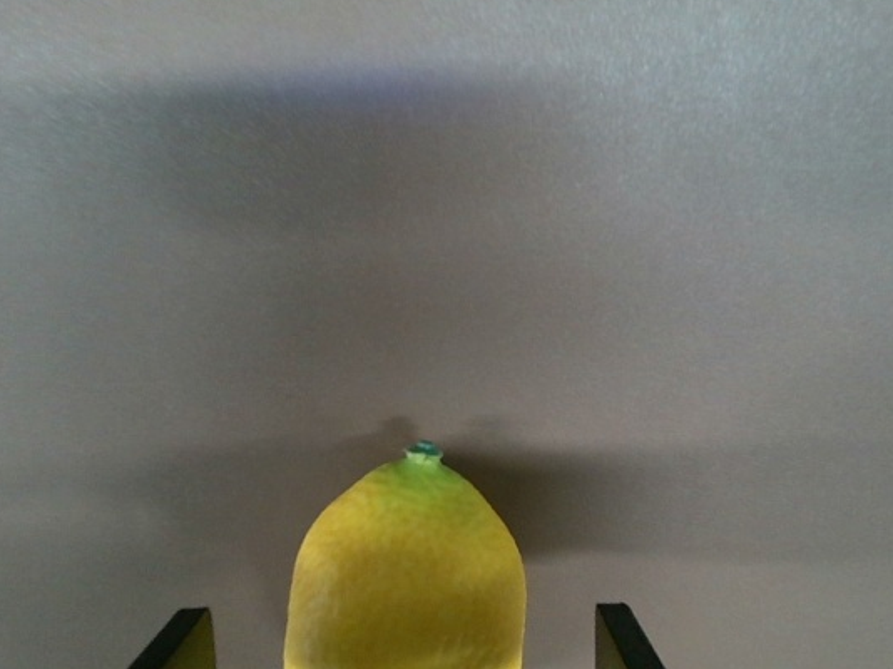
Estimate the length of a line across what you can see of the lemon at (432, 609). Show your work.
True size: about 5.4 cm
Opposite edges: (288, 609), (524, 609)
Apparent size = 524 - 288 = 236 px
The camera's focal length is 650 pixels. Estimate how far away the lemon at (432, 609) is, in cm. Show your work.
Depth = focal length * true size / apparent size = 650 * 5.4 / 236 = 14.9 cm
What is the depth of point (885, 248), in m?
0.145
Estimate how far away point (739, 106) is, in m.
0.137
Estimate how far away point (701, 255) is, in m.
0.149
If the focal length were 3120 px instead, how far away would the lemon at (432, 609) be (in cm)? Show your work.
Depth = focal length * true size / apparent size = 3120 * 5.4 / 236 = 71.4 cm
